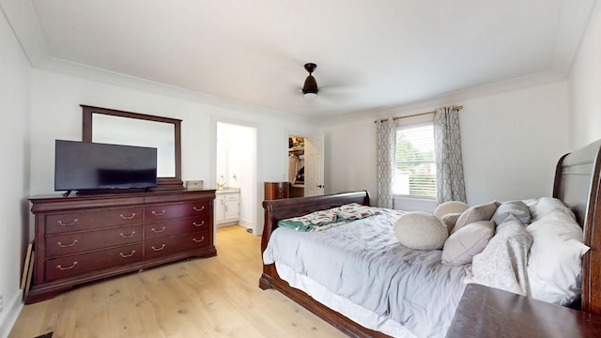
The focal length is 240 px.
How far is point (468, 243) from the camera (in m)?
1.443
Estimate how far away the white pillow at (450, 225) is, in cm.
198.1
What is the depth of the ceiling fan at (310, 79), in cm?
262.9
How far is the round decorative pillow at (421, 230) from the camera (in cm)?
176.1
